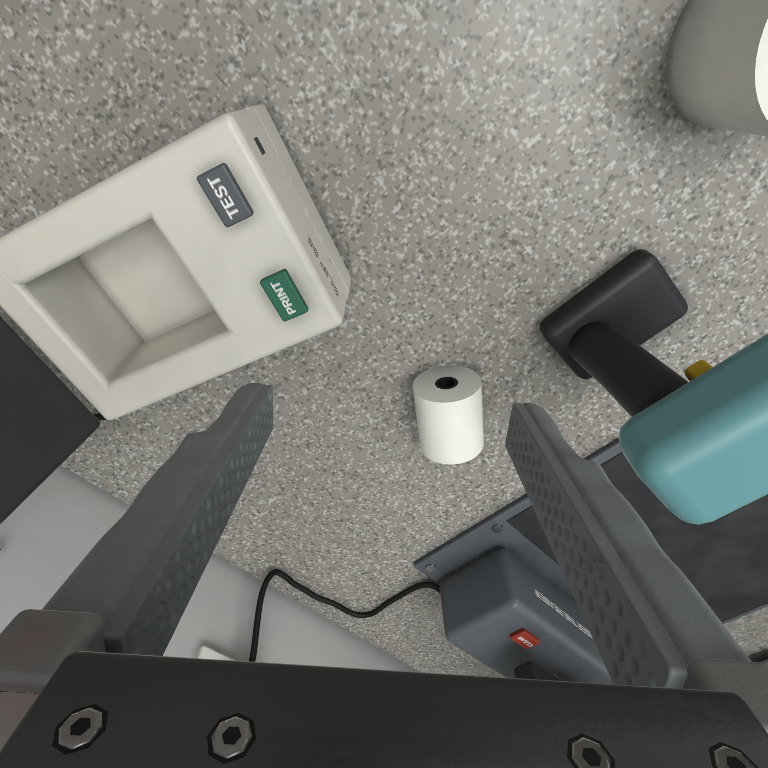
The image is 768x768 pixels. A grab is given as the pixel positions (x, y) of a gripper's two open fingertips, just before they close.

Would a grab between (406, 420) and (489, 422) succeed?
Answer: Yes

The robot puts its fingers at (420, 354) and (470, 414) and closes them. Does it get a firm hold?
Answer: No

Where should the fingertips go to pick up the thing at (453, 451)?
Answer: [[402, 414], [493, 404]]

